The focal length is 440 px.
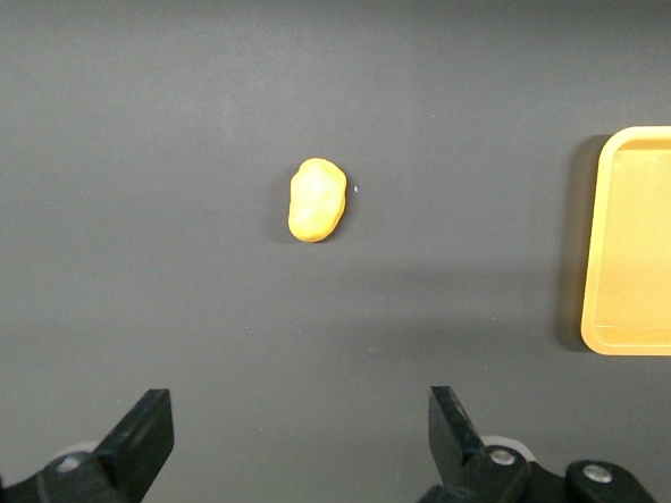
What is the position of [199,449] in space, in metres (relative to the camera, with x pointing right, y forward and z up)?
(-0.184, 0.588, -0.266)

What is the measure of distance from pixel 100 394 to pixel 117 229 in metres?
0.225

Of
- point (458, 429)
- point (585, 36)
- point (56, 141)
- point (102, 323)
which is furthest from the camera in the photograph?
point (102, 323)

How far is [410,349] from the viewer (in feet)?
1.819

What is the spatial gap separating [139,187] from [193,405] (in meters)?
0.289

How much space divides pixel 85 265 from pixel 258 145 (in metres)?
0.265

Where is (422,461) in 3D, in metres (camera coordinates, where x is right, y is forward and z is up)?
(0.116, 0.583, -0.278)

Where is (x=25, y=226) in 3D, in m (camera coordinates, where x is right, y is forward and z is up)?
(-0.385, 0.536, 0.031)

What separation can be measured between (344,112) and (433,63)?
0.112m

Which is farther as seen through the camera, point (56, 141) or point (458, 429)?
point (56, 141)

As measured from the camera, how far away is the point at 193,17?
0.488m

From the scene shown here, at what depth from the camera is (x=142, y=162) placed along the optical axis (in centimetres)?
51.9

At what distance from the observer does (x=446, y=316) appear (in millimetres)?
545

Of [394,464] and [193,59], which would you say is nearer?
[193,59]

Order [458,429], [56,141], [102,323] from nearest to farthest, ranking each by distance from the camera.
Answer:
[458,429] → [56,141] → [102,323]

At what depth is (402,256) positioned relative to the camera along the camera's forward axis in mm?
533

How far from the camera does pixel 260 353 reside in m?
0.560

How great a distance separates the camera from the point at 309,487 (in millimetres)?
594

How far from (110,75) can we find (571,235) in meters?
0.571

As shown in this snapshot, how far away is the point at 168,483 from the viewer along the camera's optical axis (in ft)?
1.965

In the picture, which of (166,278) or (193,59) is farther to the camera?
(166,278)

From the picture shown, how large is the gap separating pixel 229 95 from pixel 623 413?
2.057 feet

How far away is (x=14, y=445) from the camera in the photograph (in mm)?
594
